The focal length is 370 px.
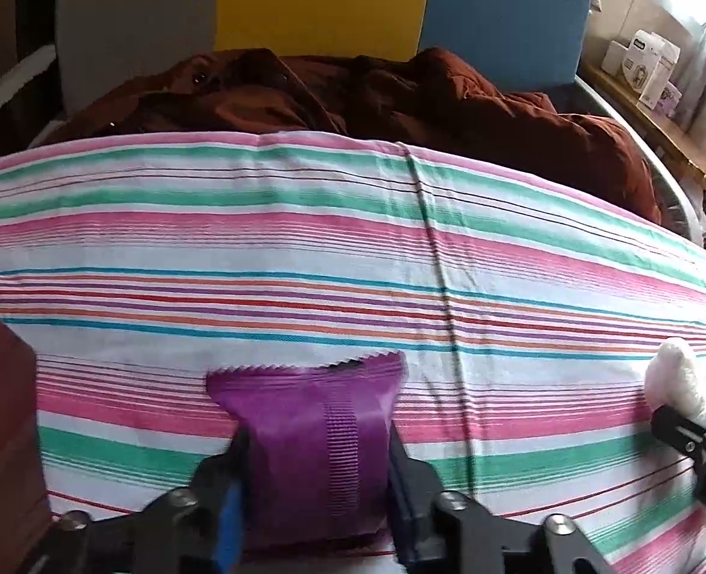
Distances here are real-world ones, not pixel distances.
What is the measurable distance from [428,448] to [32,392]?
16.1 cm

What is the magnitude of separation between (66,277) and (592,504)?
273 millimetres

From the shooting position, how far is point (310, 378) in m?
0.094

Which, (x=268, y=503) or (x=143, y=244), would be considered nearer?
(x=268, y=503)

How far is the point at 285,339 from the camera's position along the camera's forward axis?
0.468ft

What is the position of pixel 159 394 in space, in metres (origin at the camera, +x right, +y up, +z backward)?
(-0.072, -0.039, -0.120)

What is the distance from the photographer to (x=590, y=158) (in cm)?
31.2

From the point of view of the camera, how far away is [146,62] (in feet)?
1.837

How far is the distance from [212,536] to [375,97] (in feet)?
1.774

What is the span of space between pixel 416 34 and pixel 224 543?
759 mm

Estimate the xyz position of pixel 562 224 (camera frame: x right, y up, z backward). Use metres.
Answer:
(0.150, 0.048, -0.234)

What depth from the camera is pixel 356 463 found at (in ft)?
0.268

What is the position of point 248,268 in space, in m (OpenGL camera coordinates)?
(-0.046, 0.009, -0.160)

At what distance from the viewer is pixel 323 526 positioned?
8.1 cm

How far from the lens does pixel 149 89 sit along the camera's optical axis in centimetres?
36.2

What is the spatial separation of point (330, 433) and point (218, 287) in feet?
0.310

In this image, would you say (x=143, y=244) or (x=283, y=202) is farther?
(x=283, y=202)

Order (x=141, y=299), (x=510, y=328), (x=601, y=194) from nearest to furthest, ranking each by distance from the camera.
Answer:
(x=141, y=299) → (x=510, y=328) → (x=601, y=194)

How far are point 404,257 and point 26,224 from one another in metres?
0.223

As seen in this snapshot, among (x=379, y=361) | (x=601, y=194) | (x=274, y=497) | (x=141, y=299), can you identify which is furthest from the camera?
(x=601, y=194)

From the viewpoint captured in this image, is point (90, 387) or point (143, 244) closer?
point (90, 387)

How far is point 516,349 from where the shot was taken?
6.40 inches

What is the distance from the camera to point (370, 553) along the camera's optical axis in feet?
0.328
